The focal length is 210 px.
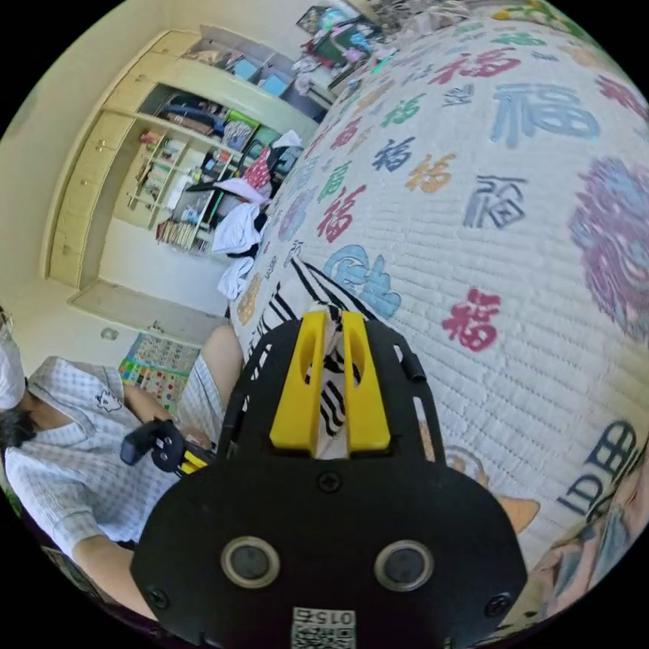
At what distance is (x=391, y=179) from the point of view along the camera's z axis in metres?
0.237

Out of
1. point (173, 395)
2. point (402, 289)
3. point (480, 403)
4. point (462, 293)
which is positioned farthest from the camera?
point (173, 395)

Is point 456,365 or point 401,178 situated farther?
point 401,178

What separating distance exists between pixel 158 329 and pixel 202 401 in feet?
6.557

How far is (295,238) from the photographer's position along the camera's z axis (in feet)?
1.489

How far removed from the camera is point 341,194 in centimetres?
33.3

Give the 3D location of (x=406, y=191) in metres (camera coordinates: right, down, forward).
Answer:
(0.097, -0.159, 0.212)

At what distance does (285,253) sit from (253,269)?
0.280 m

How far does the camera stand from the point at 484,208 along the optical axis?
13.2 centimetres

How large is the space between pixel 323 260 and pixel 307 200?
26.3 centimetres

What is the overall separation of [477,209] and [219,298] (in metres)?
3.041

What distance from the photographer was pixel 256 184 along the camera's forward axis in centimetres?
108.1

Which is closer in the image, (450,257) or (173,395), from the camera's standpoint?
(450,257)

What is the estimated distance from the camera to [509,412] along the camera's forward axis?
9.5 cm

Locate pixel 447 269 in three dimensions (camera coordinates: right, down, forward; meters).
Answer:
(0.103, -0.046, 0.157)

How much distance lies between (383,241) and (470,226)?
101mm

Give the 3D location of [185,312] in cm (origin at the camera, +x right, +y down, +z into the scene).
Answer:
(-183.6, -15.5, 246.0)

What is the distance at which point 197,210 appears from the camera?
1893mm

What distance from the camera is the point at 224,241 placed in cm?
71.6

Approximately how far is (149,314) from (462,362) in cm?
282.9

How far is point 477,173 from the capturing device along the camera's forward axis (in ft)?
0.455

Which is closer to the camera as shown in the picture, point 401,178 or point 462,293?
point 462,293

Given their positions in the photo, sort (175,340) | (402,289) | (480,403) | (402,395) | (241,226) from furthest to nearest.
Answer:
(175,340), (241,226), (402,289), (480,403), (402,395)
